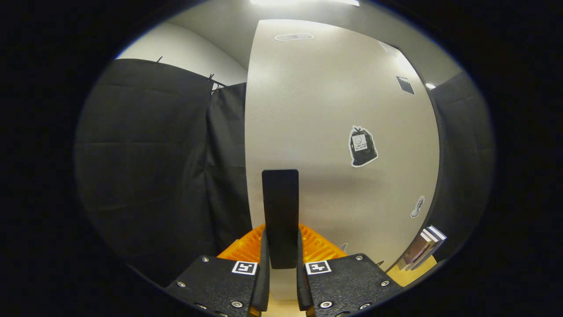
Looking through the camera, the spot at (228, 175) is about 0.925 m away.
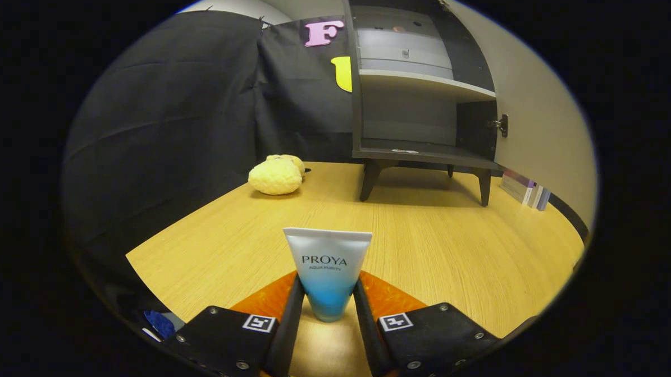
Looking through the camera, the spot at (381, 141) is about 0.504 m away.
